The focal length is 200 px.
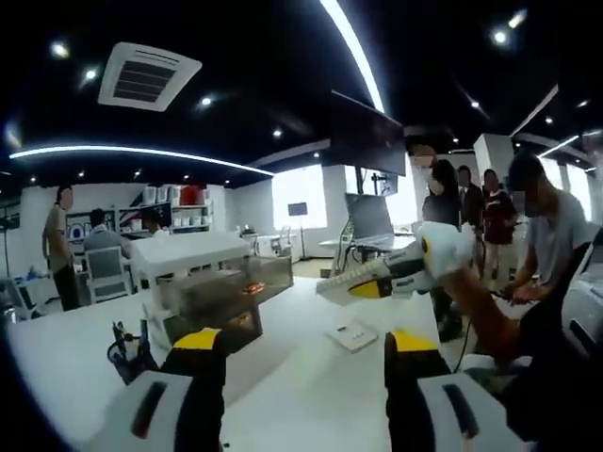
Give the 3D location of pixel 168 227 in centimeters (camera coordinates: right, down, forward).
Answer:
(-189.8, -16.0, 228.8)

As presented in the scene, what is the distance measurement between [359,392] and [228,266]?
320mm

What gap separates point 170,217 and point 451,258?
2910 mm

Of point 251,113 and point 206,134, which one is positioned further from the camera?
point 206,134

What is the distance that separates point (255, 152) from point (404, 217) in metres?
3.789

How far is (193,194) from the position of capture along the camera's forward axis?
184.82 inches

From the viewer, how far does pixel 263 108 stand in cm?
264.6

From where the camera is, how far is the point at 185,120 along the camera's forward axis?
2367 mm

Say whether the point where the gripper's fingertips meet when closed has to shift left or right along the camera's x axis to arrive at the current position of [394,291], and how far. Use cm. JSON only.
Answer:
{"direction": "right", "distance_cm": 13.2}

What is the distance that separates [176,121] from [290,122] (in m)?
2.048

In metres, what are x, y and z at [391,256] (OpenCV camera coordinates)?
(0.136, 0.028, 0.292)

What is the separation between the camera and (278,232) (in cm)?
538.2

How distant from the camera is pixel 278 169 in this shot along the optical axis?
5.287 metres

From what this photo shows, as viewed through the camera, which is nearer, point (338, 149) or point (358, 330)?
point (358, 330)

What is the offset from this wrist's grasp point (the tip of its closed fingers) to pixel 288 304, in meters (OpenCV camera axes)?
(-0.050, 0.163, 0.499)

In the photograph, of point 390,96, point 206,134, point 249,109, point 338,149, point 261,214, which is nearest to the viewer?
point 338,149

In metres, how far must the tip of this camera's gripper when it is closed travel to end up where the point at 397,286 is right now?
0.197

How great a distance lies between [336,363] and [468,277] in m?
0.275

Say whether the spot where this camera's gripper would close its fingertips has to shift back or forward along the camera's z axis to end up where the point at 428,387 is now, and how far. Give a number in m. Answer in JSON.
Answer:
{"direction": "back", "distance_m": 0.076}

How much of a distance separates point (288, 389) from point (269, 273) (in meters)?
0.199

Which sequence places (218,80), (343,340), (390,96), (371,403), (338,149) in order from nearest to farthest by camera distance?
(371,403)
(343,340)
(338,149)
(218,80)
(390,96)

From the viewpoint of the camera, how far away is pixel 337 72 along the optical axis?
74.12 inches

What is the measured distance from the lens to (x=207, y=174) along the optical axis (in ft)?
16.008

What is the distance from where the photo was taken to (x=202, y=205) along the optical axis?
4848mm

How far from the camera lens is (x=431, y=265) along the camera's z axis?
232 mm

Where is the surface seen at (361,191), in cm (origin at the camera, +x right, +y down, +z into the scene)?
(28.6, -24.0, 96.4)
